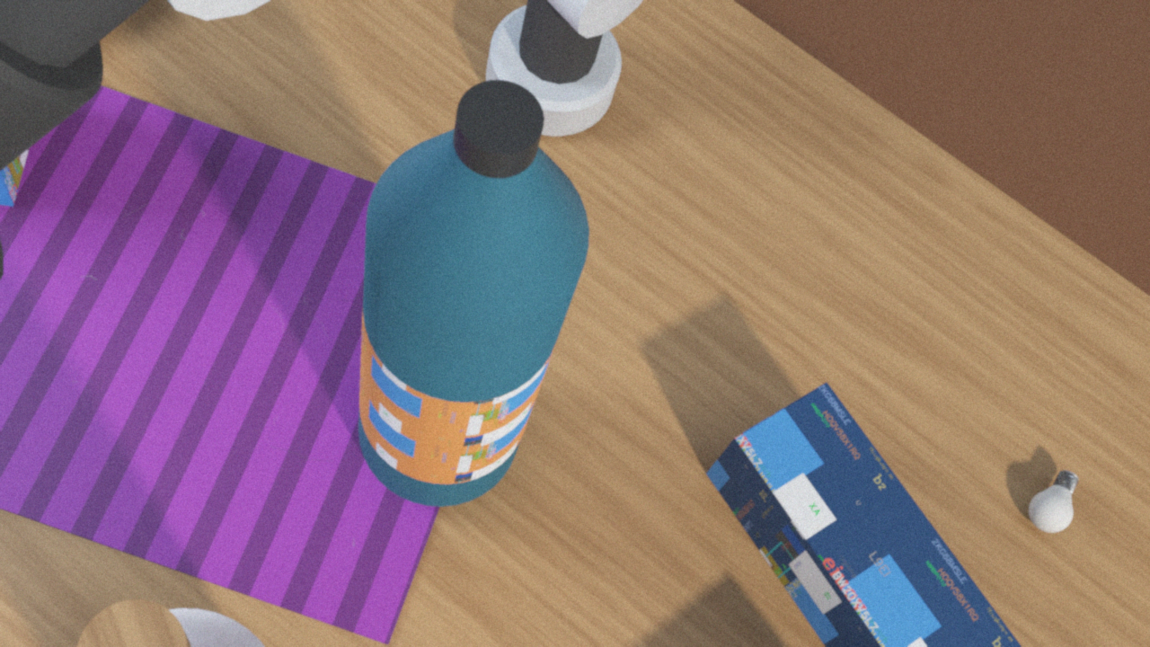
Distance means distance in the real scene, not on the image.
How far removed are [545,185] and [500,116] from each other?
1.61 inches

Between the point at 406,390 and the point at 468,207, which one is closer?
the point at 468,207

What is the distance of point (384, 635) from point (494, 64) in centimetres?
34.1

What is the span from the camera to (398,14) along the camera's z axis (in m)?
0.846

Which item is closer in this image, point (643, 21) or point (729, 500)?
point (729, 500)

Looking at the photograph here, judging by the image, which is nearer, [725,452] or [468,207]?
[468,207]

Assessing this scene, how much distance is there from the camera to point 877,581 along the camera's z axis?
0.674 meters

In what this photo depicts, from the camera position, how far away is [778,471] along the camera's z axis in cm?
69.0

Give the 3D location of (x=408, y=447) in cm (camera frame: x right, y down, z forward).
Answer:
(-8.0, 6.0, 64.1)

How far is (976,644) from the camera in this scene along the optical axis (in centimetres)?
66.8

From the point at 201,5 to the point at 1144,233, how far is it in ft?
5.410

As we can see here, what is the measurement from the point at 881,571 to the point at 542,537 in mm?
179

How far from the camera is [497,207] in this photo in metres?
0.474

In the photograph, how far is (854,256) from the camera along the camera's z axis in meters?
0.825

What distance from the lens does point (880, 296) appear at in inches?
32.11

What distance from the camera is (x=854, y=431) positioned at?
0.706 meters

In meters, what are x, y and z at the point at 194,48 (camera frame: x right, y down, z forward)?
(-0.231, -0.167, 0.812)

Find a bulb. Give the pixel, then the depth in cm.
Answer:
[1054, 504], 75.0 cm
